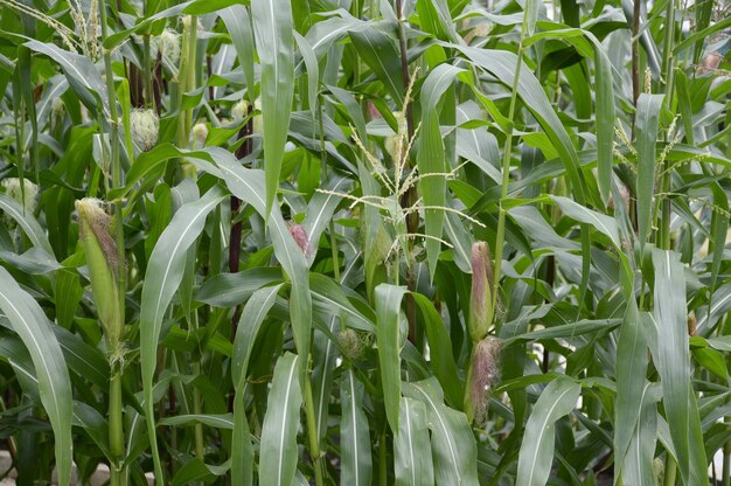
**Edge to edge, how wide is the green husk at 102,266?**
around 0.05 metres

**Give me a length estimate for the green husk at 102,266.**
around 0.25 metres

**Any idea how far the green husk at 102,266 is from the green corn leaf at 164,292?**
around 0.20 metres

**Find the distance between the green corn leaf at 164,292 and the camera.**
around 2.14 metres

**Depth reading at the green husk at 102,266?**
around 2.30 metres

